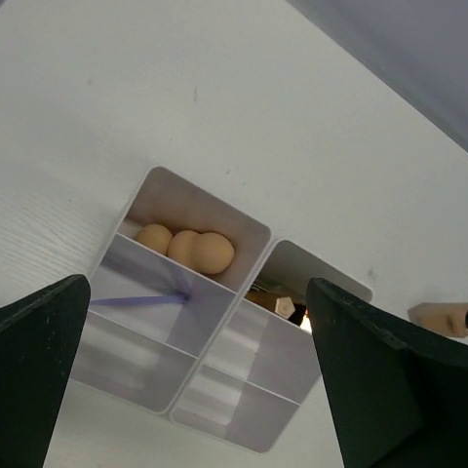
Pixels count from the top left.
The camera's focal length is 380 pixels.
(1) In 3D, how far are the fingertips from the tan bottle near [445, 320]?
(A) 0.389 m
(B) 0.767 m
Solution: A
(2) Which side would I find the white divided box near [137, 366] on relative to my fingers, left or right?
(A) left
(B) right
Solution: A
